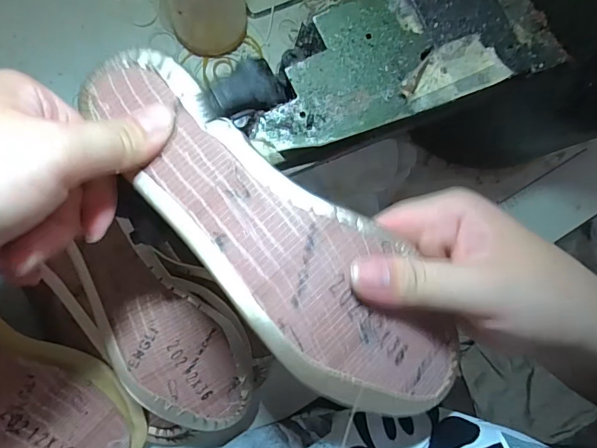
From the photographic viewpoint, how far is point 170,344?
0.295m

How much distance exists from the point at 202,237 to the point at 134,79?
0.264 feet

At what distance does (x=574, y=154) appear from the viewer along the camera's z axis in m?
0.430

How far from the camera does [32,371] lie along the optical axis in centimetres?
28.3

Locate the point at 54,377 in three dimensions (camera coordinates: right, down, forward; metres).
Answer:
(-0.163, 0.102, 0.289)

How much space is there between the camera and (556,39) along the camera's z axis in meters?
0.228

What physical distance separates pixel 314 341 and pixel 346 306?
20 mm

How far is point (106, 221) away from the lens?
0.614 feet

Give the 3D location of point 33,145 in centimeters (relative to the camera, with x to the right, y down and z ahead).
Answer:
(-8.5, -2.5, 13.9)

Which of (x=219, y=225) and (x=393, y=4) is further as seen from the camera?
(x=393, y=4)

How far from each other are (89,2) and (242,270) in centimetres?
32.5

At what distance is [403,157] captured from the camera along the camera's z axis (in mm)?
399

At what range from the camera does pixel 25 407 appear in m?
0.280

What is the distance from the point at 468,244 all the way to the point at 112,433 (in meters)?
0.284

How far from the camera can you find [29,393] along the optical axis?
0.925 feet

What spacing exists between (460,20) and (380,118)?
2.71 inches

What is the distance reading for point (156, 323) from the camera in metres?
0.294

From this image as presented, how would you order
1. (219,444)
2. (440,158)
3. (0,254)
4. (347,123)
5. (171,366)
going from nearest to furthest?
(0,254), (347,123), (171,366), (219,444), (440,158)

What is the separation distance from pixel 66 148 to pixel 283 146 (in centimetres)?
9.6

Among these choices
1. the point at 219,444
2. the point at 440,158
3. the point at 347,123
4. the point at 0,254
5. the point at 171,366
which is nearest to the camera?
the point at 0,254

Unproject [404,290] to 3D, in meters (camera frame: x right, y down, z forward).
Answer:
(0.045, 0.028, 0.181)

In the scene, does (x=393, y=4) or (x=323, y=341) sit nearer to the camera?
(x=323, y=341)

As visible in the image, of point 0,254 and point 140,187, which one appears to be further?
point 140,187
